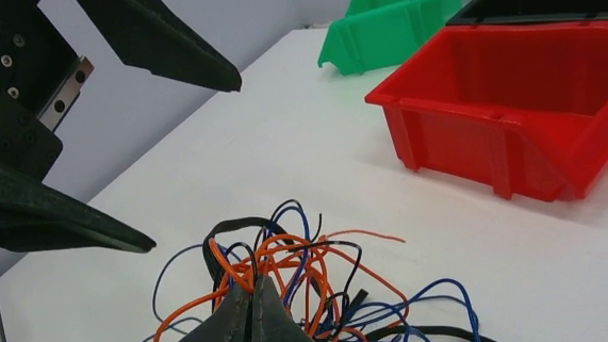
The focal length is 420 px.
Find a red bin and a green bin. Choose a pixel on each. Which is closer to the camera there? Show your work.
Red bin: at (483, 75), depth ≈ 39.2 cm
Green bin: at (398, 11), depth ≈ 48.6 cm
Comparison: 39.2 < 48.6
Answer: red bin
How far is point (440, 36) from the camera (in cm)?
39.1
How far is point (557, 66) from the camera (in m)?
0.34
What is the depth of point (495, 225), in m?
0.32
